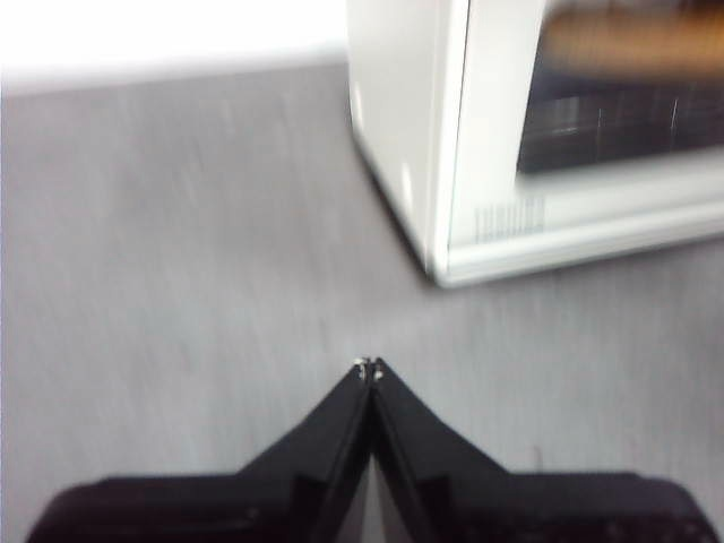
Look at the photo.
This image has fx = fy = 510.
How far apart are the oven at [407, 126] and the surface at [178, 41] in real space, point to point? A rough figure will do. Say it as you would aloud. Answer: five hundred three millimetres
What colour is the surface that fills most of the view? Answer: The surface is grey.
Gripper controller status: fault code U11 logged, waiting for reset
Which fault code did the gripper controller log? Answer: Fault code U11
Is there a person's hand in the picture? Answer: No, there is no hand in the picture.
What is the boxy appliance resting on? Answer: It is resting on a flat, plain surface.
